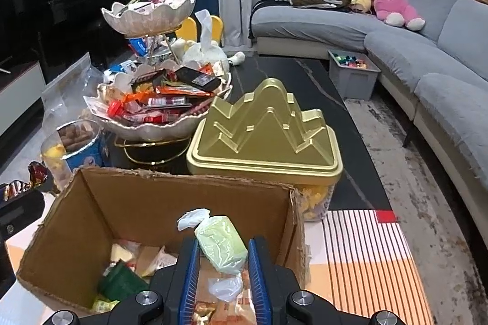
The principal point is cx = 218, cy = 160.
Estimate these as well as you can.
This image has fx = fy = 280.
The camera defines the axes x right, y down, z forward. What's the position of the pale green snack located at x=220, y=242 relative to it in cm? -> (-0.1, 3.3, 12.4)
